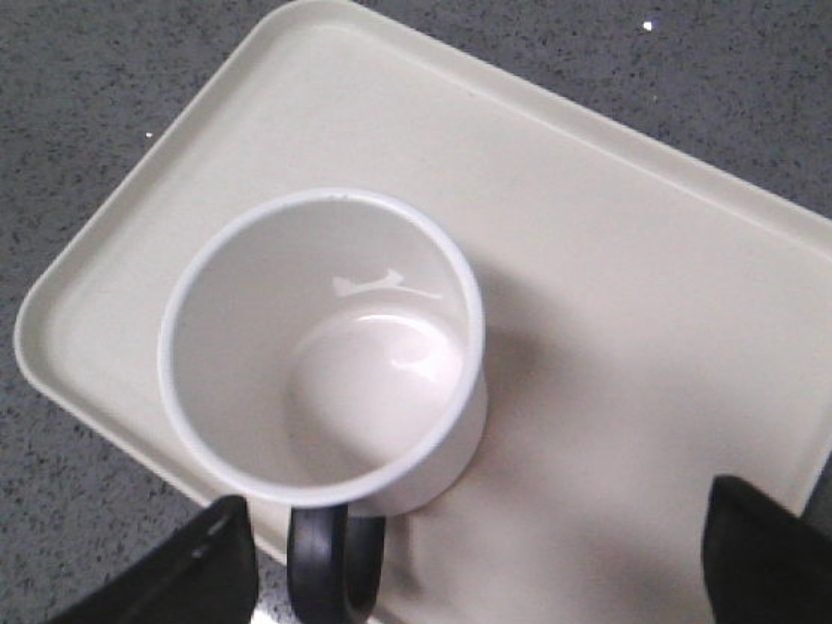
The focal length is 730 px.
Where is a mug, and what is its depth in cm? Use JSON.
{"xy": [323, 329], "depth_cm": 29.9}
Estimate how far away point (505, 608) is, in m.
0.264
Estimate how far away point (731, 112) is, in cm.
32.9
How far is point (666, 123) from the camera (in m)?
0.329
